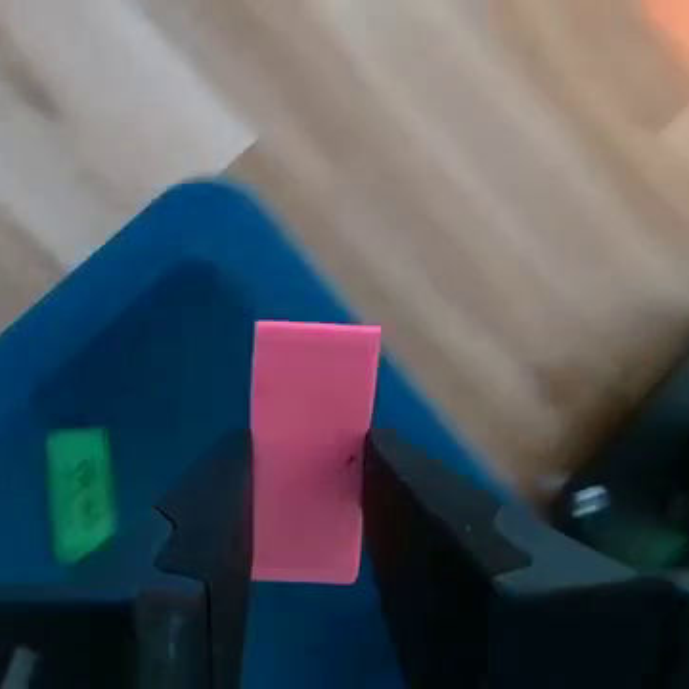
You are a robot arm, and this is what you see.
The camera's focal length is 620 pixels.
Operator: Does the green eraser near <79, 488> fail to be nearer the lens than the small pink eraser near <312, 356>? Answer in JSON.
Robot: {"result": "yes"}
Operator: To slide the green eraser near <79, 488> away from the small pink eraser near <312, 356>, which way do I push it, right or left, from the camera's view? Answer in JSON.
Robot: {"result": "left"}
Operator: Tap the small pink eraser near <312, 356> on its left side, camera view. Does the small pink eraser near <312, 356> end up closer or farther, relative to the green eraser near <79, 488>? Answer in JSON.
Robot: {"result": "farther"}
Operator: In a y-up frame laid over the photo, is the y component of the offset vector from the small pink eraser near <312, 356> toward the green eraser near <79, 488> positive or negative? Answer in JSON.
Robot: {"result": "negative"}
